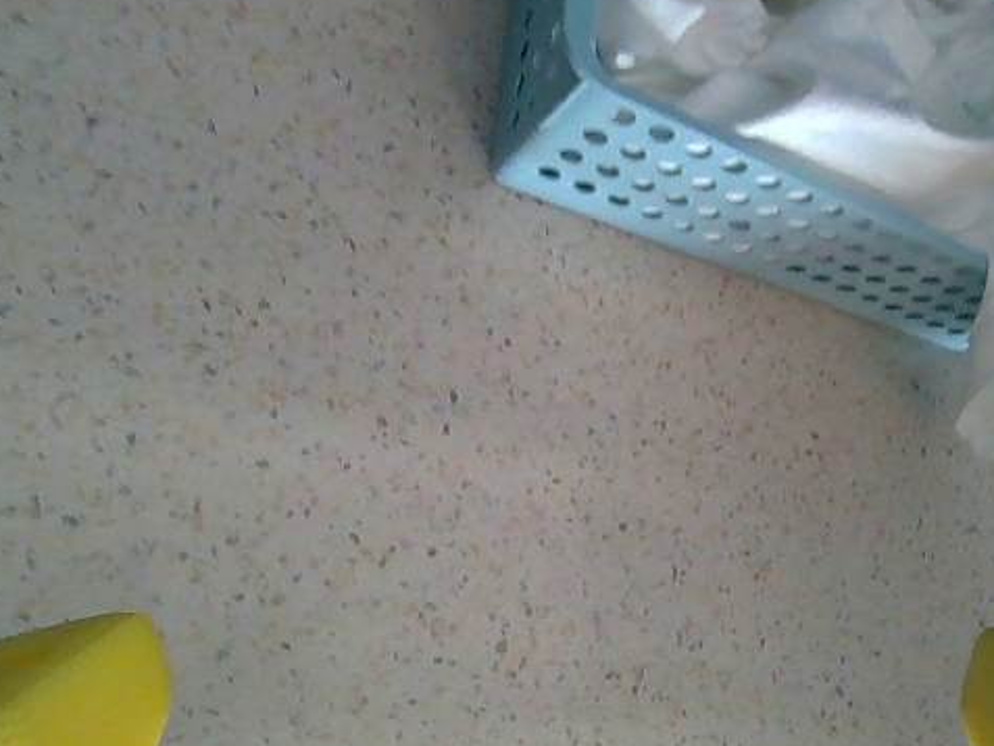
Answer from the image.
1. how far left-right is the cloth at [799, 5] relative to the hand
Measure in inches.
Right: 3.3 inches
2. Looking at this frame, how far are the fingertips from the light blue-grey perforated plastic basket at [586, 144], in inches?
8.0 inches
3. For this image, determine the depth of the cloth. Measure in inches.
11.6 inches
